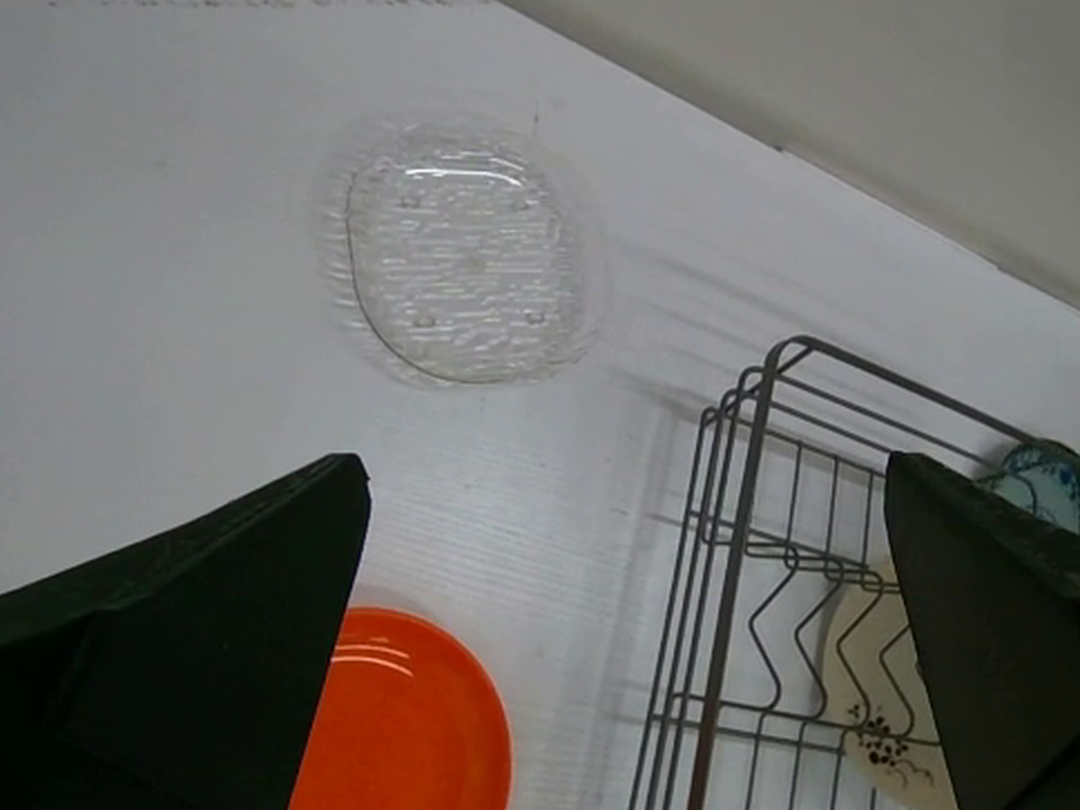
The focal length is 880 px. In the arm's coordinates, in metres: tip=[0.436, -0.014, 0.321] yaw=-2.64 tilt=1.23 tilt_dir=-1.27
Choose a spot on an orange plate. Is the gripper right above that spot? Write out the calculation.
Orange plate: at (402, 788)
Spot straight below the gripper: (309, 573)
Gap right in the picture ~ 0.050 m
Gap up in the picture ~ -0.096 m
Picture right, in the arm's axes = (cos(yaw), sin(yaw)) = (cos(-2.64), sin(-2.64)) = (-0.877, -0.481)
Picture up, in the arm's axes = (-sin(yaw), cos(yaw)) = (0.481, -0.877)
Move = gap right * picture right + gap up * picture up = 0.050 * (-0.877, -0.481) + (-0.096) * (0.481, -0.877) = (-0.090, 0.060) m
Target = tip + move = (0.436, -0.014) + (-0.090, 0.060) = (0.346, 0.046) m
Length of the move = sqrt((-0.090)**2 + 0.060**2) = 0.108 m
Lined up (within 0.02 m)? 0.108 >= 0.02, so no
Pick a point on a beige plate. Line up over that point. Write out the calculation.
Beige plate: at (866, 659)
Spot straight below the gripper: (309, 573)
Gap right in the picture ~ 0.324 m
Gap up in the picture ~ -0.042 m
Picture right, in the arm's axes = (cos(yaw), sin(yaw)) = (cos(-2.64), sin(-2.64)) = (-0.877, -0.481)
Picture up, in the arm's axes = (-sin(yaw), cos(yaw)) = (0.481, -0.877)
Move = gap right * picture right + gap up * picture up = 0.324 * (-0.877, -0.481) + (-0.042) * (0.481, -0.877) = (-0.304, -0.119) m
Target = tip + move = (0.436, -0.014) + (-0.304, -0.119) = (0.132, -0.133) m
Length of the move = sqrt((-0.304)**2 + (-0.119)**2) = 0.326 m
Lined up already (within 0.02 m)? 0.326 >= 0.02, so no
